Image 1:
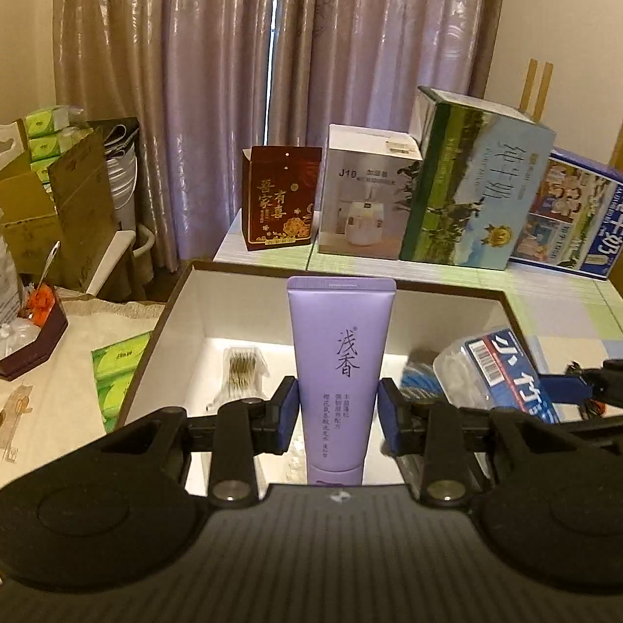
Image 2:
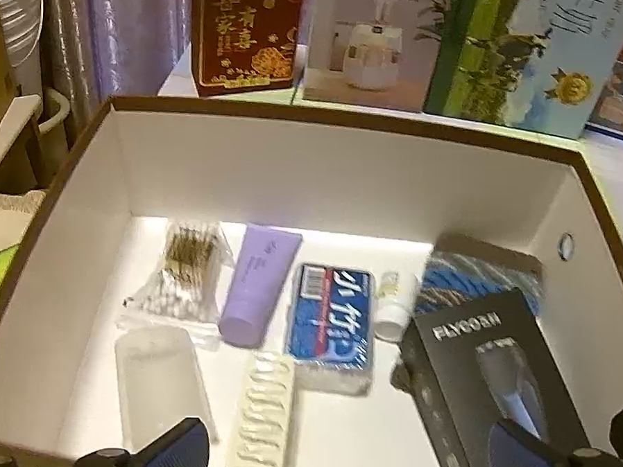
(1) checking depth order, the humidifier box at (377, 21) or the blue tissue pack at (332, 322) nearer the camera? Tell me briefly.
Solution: That would be the blue tissue pack.
